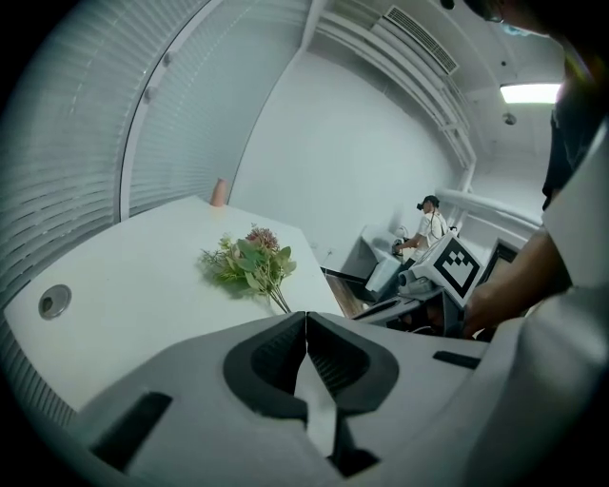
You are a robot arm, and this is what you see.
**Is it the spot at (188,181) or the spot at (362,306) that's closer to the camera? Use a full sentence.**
Between the spot at (362,306) and the spot at (188,181), the nearer to the camera turns out to be the spot at (188,181).

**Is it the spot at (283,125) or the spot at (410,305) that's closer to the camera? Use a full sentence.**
Between the spot at (410,305) and the spot at (283,125), the nearer to the camera turns out to be the spot at (410,305).

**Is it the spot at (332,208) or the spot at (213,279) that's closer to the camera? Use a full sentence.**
Between the spot at (213,279) and the spot at (332,208), the nearer to the camera turns out to be the spot at (213,279).

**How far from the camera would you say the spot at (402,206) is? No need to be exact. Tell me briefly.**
From the lens, the spot at (402,206) is about 190cm away.

